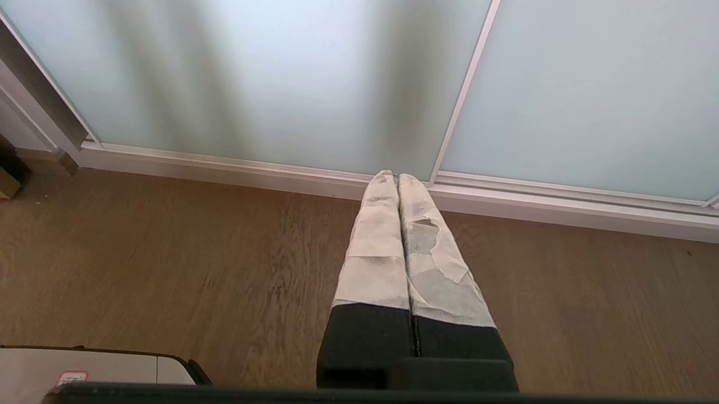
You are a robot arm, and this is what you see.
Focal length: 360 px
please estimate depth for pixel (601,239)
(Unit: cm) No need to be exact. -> In camera coordinates, pixel (601,239) has a depth of 90 cm.
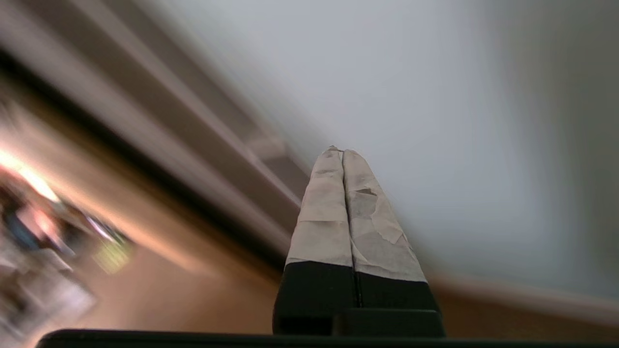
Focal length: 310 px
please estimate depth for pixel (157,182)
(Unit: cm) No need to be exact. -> In camera coordinates, pixel (157,182) has a depth of 87 cm.
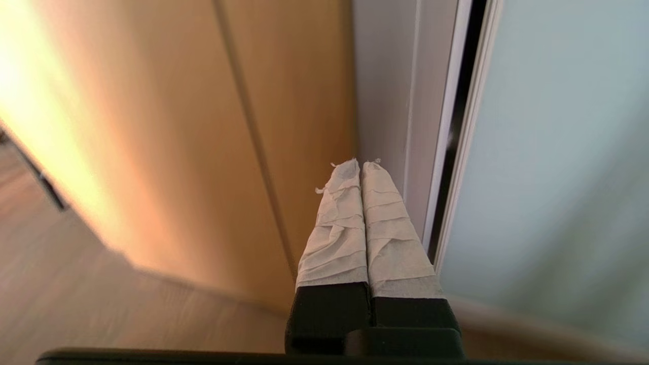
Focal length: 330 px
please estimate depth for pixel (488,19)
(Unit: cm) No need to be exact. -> In camera coordinates, pixel (488,19) has a depth of 44 cm.
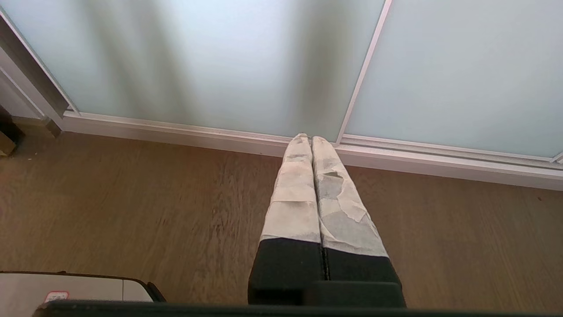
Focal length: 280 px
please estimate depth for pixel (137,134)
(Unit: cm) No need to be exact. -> In camera coordinates, pixel (137,134) has a depth of 88 cm.
